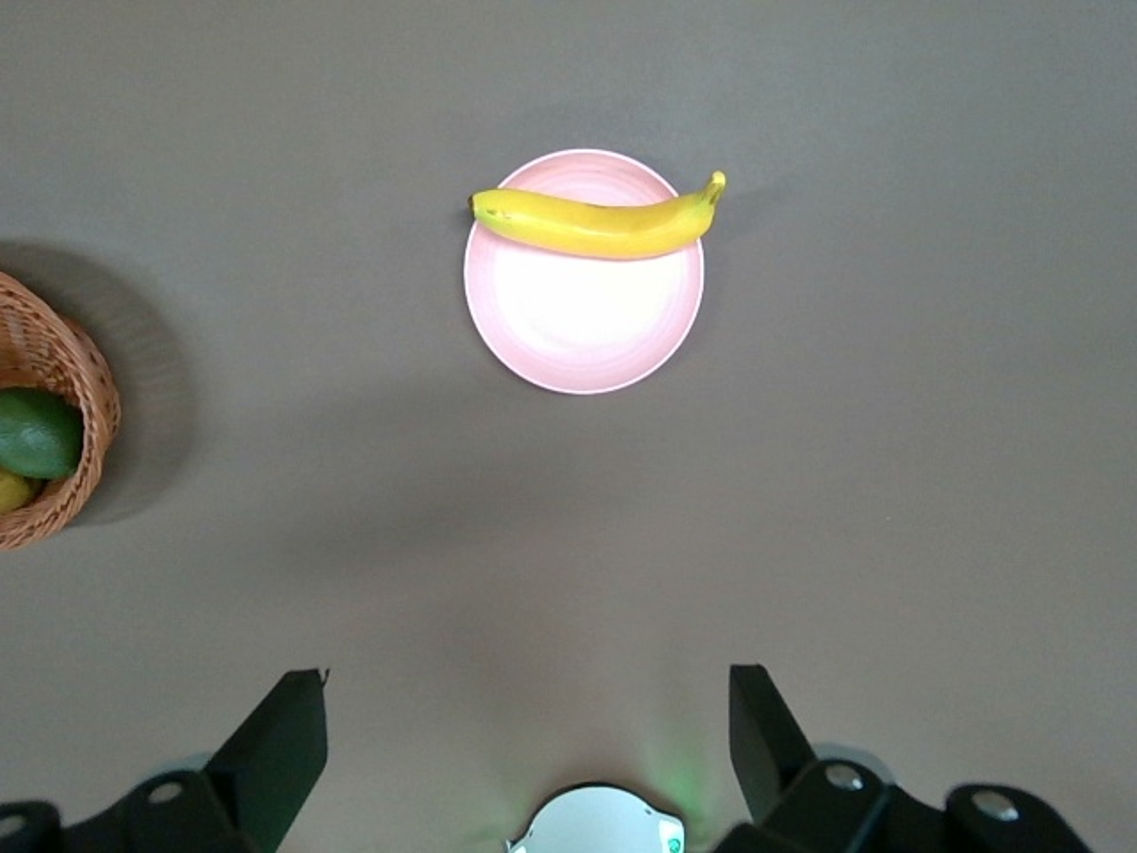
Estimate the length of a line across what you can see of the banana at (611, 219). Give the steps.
Real size ≈ 17.0 cm
Opposite edges: (491, 229), (712, 212)
Size in the image = sqrt((712 - 491)^2 + (229 - 212)^2) = 222 px
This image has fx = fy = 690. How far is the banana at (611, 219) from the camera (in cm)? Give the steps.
Depth = focal length * real size / size in the image = 690 * 17.0 / 222 = 52.8 cm
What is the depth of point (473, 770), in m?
0.705
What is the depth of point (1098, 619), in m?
0.681
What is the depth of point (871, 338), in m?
0.607
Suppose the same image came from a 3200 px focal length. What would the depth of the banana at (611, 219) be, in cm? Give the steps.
Depth = focal length * real size / size in the image = 3200 * 17.0 / 222 = 245.0 cm
